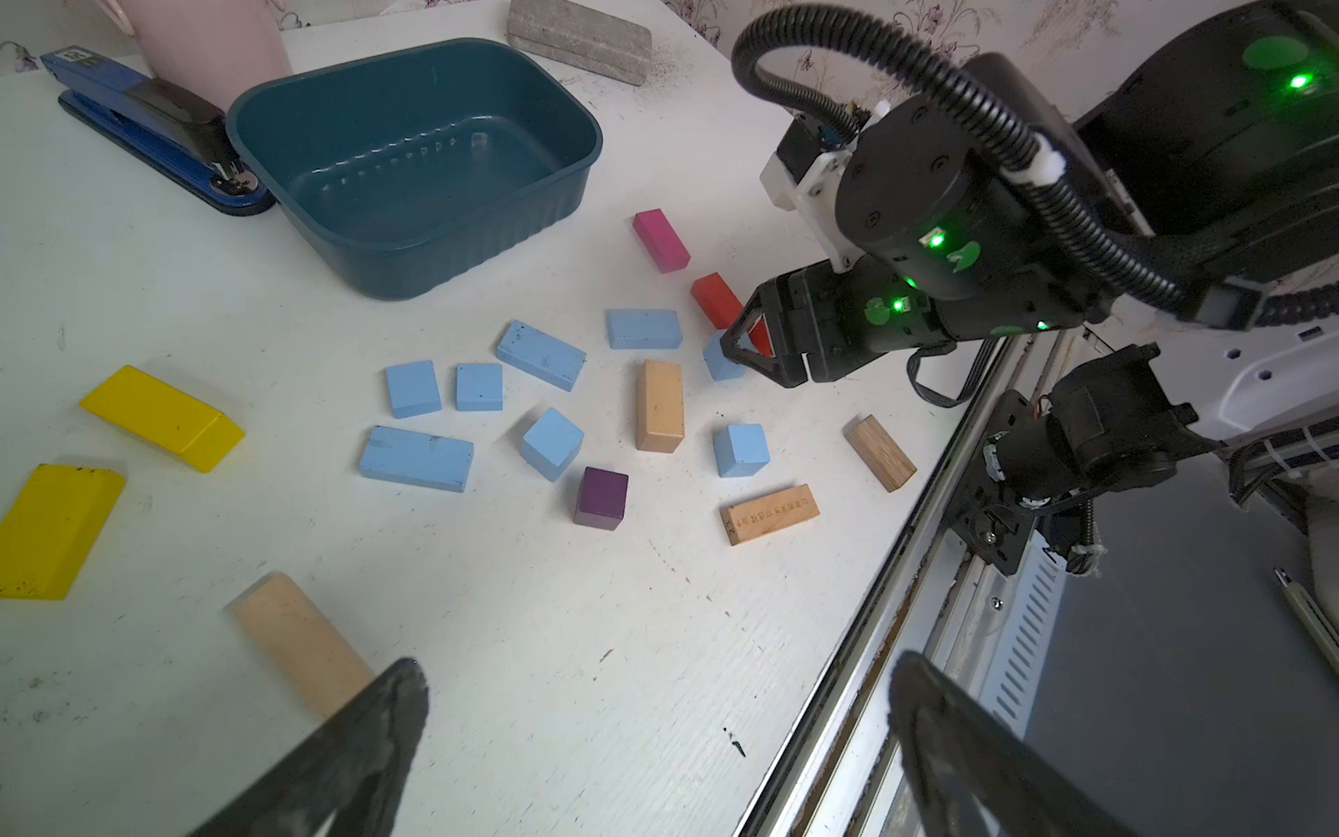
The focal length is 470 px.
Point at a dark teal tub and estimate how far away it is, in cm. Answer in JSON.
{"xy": [420, 155], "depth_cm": 41.5}
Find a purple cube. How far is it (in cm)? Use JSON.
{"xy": [602, 498], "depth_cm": 30.5}
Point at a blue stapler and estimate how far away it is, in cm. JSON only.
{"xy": [141, 111], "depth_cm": 31.1}
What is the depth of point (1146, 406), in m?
0.334
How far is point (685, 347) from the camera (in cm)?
41.4
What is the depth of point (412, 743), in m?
0.090
